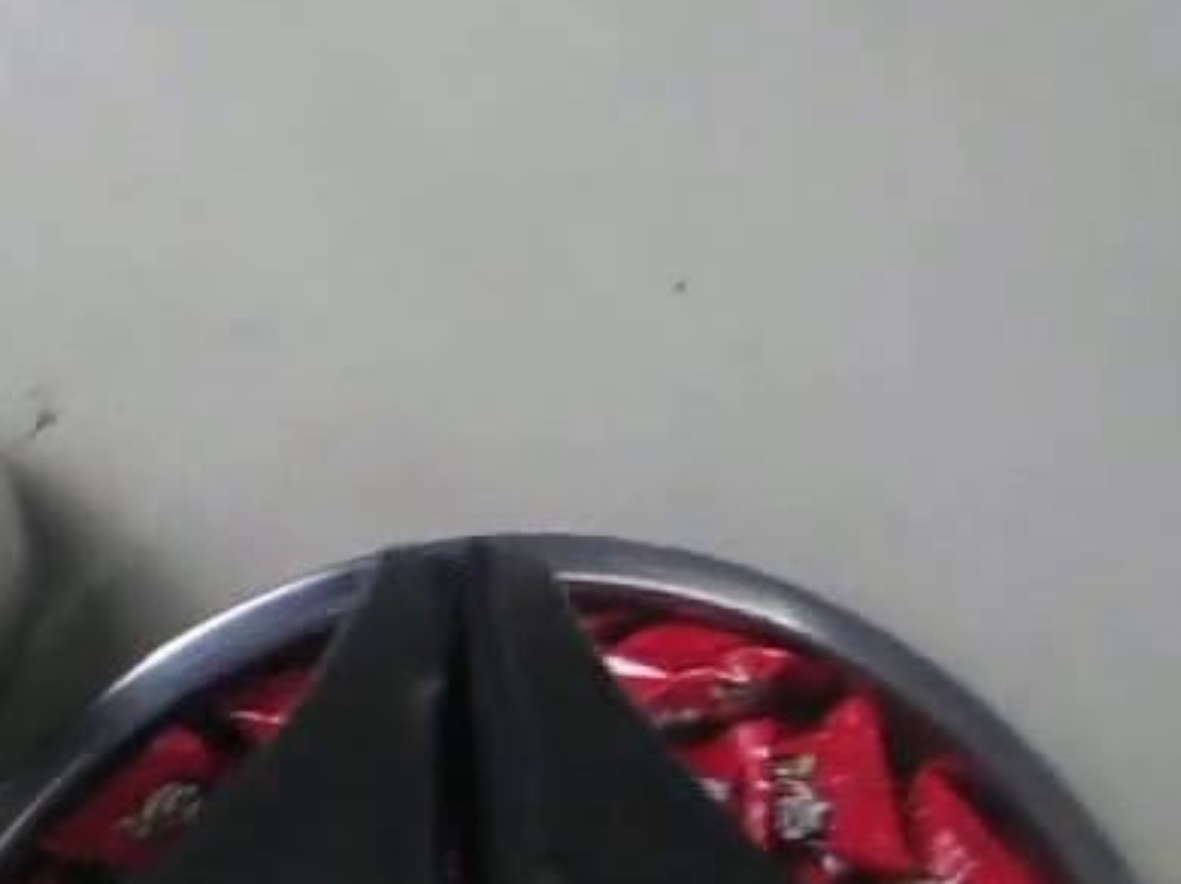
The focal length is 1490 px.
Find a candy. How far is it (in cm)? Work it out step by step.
Location: (140, 815)
Endpoints: (85, 860), (210, 750)
Size in pixels = sqrt((210 - 85)^2 + (860 - 750)^2) = 167 px
Actual size ≈ 2.7 cm
Depth = focal length * actual size / size in pixels = 1490 * 2.7 / 167 = 24.1 cm
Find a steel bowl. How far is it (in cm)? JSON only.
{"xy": [280, 622], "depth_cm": 24.5}
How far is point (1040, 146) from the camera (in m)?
0.30
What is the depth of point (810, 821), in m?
0.25
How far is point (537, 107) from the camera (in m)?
0.29
